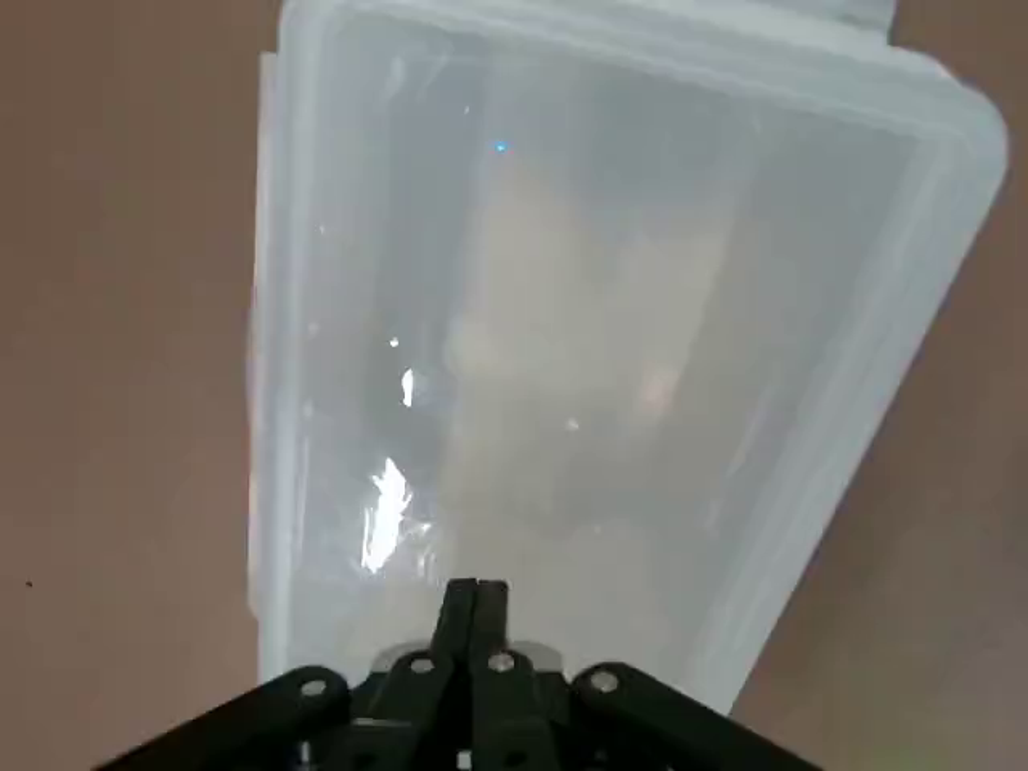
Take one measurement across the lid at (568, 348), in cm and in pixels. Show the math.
True size ≈ 29.1 cm
Edges: (250, 336), (910, 361)
Apparent size = sqrt((910 - 250)^2 + (361 - 336)^2) = 660 px
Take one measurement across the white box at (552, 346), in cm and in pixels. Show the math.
True size ≈ 29.1 cm
Edges: (250, 335), (910, 361)
Apparent size = sqrt((910 - 250)^2 + (361 - 335)^2) = 661 px
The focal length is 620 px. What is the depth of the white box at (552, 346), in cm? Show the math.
Distance = focal length * true size / apparent size = 620 * 29.1 / 661 = 27.3 cm
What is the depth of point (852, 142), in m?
0.229
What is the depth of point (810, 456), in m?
0.288
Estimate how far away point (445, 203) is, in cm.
23.6
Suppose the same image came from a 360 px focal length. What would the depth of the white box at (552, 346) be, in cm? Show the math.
Distance = focal length * true size / apparent size = 360 * 29.1 / 661 = 15.8 cm
